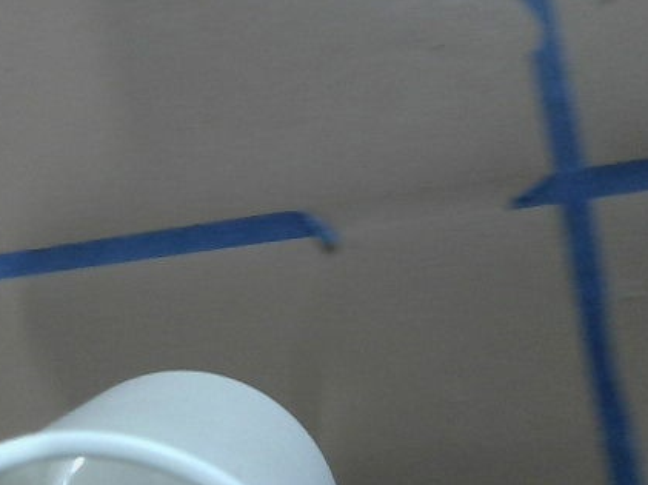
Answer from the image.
[request] please estimate depth for the spot at (79, 414)
Tell me briefly.
[reply] Roughly 6.2 inches.
[request] In three-dimensional space, how far apart are the spot at (585, 119) and the spot at (410, 328)? Tell me briefly.
[reply] Around 3.5 inches.
[request] So how far is the spot at (597, 120) from the spot at (542, 219)? Tell me briefly.
[reply] About 1.4 inches apart.
[request] Checking: how far is the spot at (170, 217) from my camera right now? Answer in a sentence.
[reply] Its depth is about 10.0 inches.
[request] distance camera the spot at (542, 219)
Tell me briefly.
[reply] About 9.4 inches from the camera.
[request] How far from the camera would you say the spot at (597, 120) is? Tell me briefly.
[reply] Depth: 9.3 inches.
[request] The spot at (585, 119) is how far from the camera? Answer in a sentence.
[reply] The spot at (585, 119) sits about 9.3 inches away.
[request] How far back from the lens is the spot at (408, 31)? Answer in a sentence.
[reply] I'd estimate 9.6 inches.
